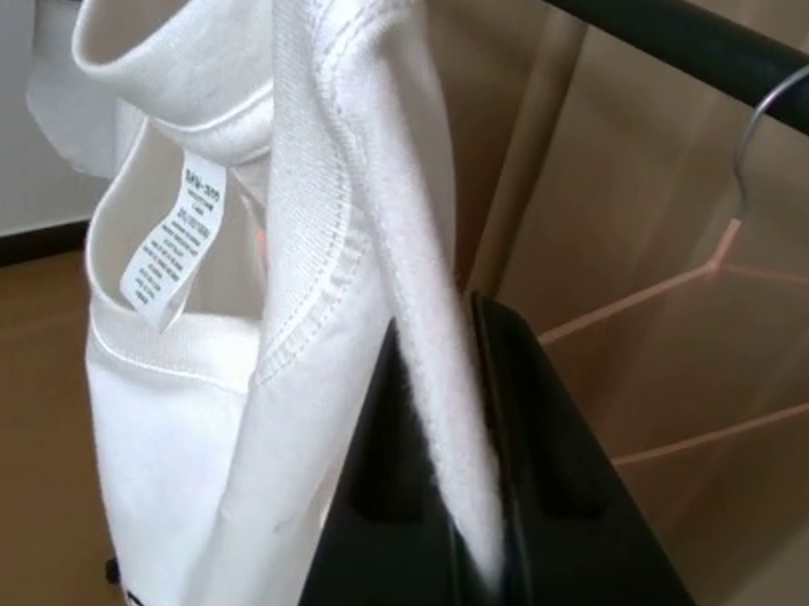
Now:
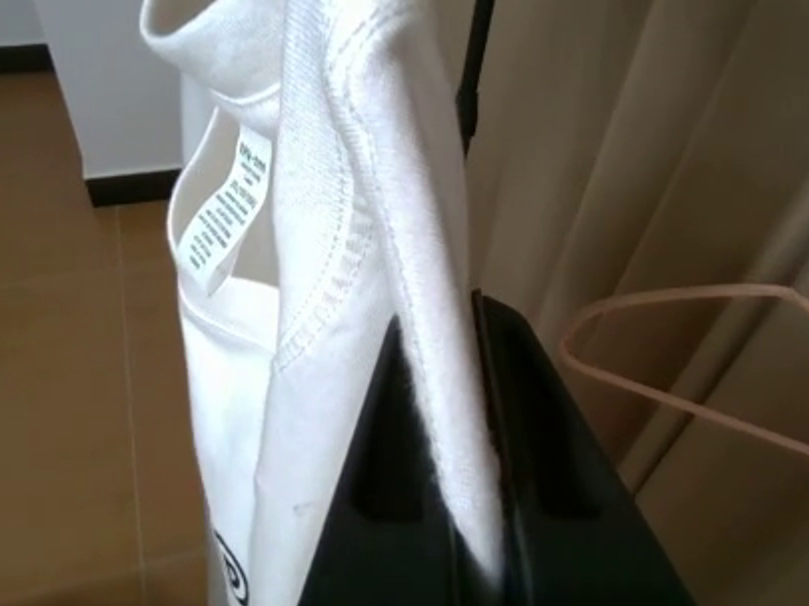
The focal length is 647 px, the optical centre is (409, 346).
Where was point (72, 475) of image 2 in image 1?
out of view
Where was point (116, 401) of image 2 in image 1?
out of view
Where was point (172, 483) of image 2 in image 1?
out of view
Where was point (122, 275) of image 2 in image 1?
out of view
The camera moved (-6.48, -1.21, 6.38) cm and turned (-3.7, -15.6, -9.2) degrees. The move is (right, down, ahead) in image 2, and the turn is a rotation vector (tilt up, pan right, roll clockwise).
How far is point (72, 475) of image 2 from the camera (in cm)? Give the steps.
In image 1: out of view, so can't triangulate
Depth ≈ 123.9 cm
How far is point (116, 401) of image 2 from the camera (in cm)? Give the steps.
In image 1: out of view, so can't triangulate
Depth ≈ 135.4 cm
